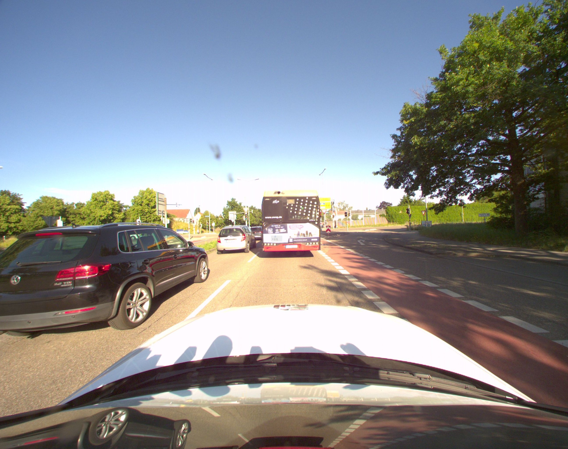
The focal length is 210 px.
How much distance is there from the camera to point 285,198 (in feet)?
30.0

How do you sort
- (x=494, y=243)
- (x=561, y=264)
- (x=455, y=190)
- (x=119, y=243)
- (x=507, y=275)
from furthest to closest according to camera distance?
(x=455, y=190), (x=494, y=243), (x=561, y=264), (x=507, y=275), (x=119, y=243)

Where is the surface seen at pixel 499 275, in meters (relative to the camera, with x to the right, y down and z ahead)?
(6.05, 1.46, 6.08)

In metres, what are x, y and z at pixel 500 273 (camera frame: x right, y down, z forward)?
(6.26, 1.46, 6.26)

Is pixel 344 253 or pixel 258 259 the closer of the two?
pixel 258 259

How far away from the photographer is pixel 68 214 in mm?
59227

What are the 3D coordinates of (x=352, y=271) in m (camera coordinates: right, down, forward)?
(2.05, 1.50, 6.70)

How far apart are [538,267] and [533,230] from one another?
7714mm

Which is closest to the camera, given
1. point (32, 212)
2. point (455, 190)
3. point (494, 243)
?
point (494, 243)

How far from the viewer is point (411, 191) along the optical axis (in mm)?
16883

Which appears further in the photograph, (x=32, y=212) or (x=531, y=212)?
(x=32, y=212)

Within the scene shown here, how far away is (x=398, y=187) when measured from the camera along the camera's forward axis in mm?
13863

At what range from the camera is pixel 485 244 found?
11001mm

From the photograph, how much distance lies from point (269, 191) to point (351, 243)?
30.9 feet

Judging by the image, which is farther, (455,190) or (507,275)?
(455,190)

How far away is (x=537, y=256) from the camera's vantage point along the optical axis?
7808 mm

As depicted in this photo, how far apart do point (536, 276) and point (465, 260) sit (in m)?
2.58

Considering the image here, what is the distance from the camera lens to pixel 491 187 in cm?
1563

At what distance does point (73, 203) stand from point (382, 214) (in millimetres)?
89221

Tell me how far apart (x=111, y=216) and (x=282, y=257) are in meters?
65.6

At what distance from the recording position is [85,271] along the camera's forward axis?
2784mm

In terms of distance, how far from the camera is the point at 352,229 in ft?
123

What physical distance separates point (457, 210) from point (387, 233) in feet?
189
